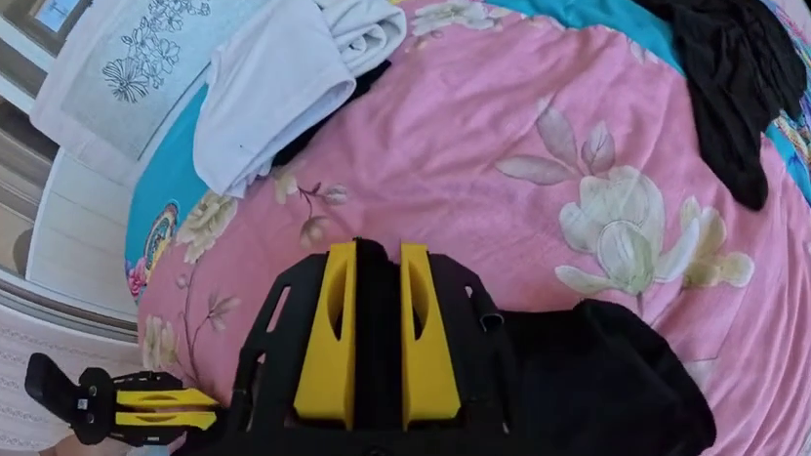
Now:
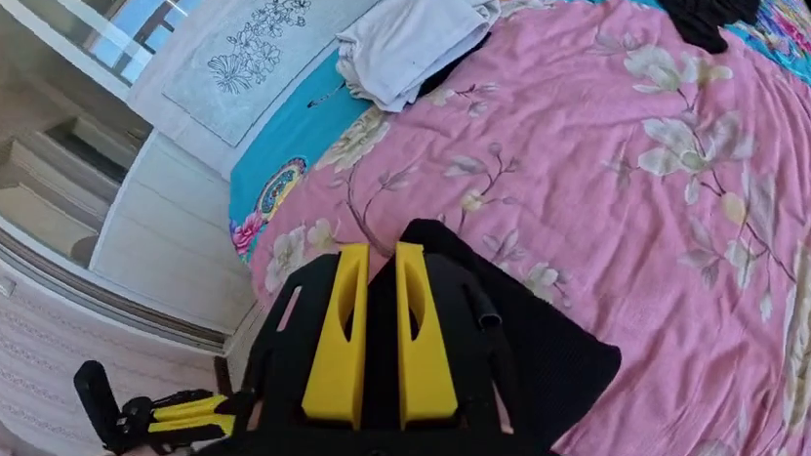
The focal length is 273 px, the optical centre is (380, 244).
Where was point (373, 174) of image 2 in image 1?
[205, 289]
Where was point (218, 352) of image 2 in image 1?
hidden
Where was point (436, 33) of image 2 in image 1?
[272, 98]
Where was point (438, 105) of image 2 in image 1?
[277, 205]
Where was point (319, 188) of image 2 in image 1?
[171, 278]
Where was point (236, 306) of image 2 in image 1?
hidden
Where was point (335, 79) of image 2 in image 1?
hidden
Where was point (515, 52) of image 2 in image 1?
[394, 127]
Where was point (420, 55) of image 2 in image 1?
[249, 133]
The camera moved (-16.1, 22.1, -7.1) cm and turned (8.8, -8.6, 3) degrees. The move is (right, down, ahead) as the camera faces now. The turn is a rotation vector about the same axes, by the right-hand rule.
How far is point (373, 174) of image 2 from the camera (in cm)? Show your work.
Same point in image 1: (205, 289)
Lens distortion: too large to triangulate
Estimated depth ~ 39.6 cm
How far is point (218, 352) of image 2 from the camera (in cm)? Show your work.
Same point in image 1: hidden, so can't triangulate
Estimated depth ~ 143.6 cm
